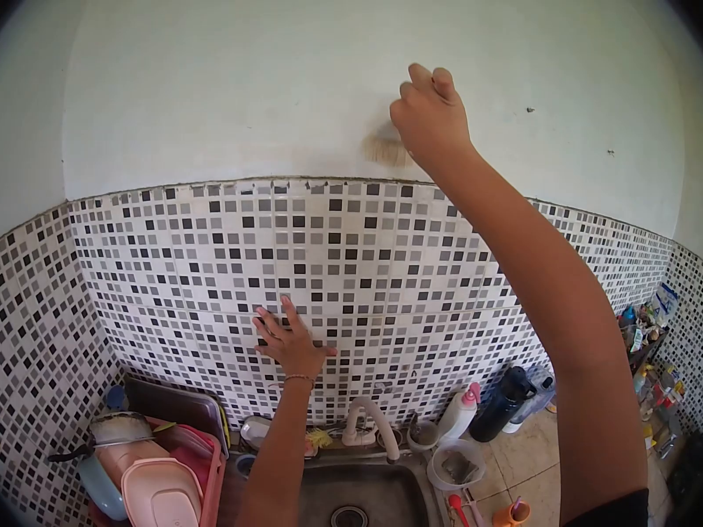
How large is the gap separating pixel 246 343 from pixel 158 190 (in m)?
0.352

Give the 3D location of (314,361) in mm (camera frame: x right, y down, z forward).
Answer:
(-68, 181, 474)

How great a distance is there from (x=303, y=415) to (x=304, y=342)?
0.478 feet

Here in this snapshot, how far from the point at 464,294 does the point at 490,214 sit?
13.34 inches

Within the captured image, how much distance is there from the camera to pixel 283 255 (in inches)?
17.47

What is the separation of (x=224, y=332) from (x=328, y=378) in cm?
25.8

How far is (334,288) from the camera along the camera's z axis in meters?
0.480

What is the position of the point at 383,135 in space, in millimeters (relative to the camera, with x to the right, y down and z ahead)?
(49, -192, 371)

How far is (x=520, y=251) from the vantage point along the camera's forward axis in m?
0.193

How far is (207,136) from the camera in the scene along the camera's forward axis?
1.192 ft

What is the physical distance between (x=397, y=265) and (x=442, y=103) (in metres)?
0.299

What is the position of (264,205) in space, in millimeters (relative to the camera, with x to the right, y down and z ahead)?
(-137, -91, 405)

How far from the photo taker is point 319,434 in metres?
0.625

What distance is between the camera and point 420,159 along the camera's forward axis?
259mm

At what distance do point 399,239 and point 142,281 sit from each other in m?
0.522

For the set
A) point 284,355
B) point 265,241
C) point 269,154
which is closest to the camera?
point 269,154

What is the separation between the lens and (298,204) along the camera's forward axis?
0.412 meters

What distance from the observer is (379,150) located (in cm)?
39.5

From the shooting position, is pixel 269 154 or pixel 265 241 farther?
pixel 265 241

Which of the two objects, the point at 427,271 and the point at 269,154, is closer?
the point at 269,154

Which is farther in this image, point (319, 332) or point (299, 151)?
point (319, 332)

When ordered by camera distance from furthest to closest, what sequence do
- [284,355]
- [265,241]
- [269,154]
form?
[284,355] → [265,241] → [269,154]

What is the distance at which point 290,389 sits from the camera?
1.319 feet
